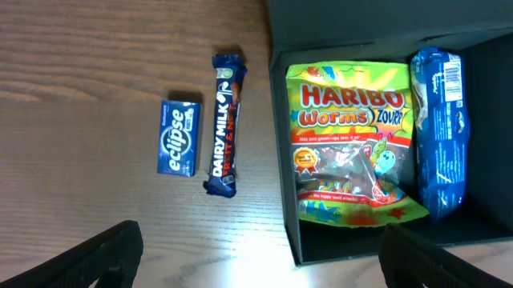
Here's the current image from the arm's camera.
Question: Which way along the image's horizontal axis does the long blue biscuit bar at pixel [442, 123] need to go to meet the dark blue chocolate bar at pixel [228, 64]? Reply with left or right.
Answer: left

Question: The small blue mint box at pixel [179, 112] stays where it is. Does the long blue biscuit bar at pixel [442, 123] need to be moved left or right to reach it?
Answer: left

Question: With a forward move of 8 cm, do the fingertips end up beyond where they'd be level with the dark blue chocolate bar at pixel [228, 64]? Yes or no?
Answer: No

